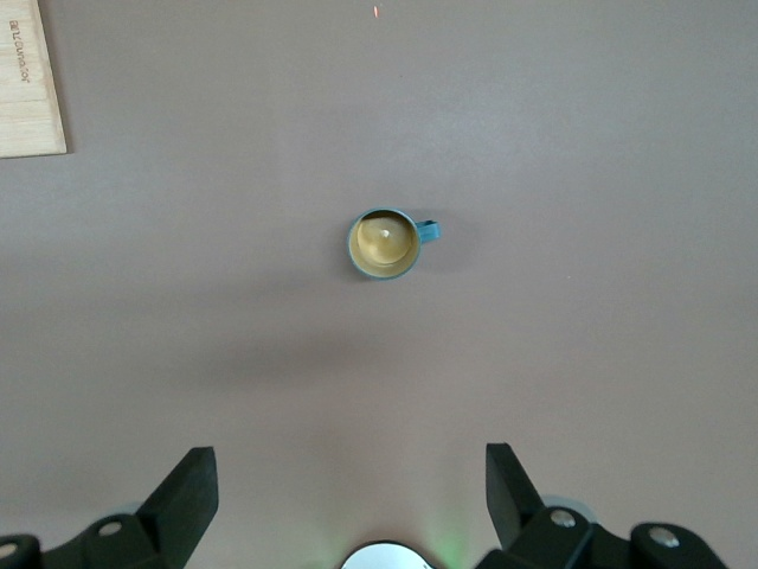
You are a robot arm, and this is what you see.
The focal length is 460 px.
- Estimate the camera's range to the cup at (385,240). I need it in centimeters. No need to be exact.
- approx. 59 cm
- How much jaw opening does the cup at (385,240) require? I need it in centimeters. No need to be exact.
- approx. 9 cm
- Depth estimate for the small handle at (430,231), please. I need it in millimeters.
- approx. 573 mm
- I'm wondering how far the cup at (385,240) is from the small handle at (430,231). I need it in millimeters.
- approx. 61 mm
